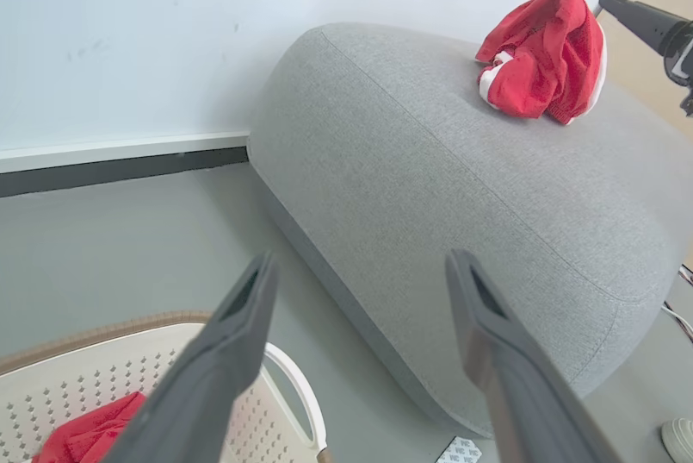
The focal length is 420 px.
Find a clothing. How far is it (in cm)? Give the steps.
Location: (542, 50)
Opposite edges: (510, 12), (576, 116)
Size in pixels = √((576 − 510)² + (116 − 12)²) = 123 px
Actual size ≈ 15.8 cm
Depth = focal length × actual size / size in pixels = 420 × 15.8 / 123 = 54.0 cm
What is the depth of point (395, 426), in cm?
56.5
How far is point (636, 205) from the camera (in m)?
0.497
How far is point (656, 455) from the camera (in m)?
0.706
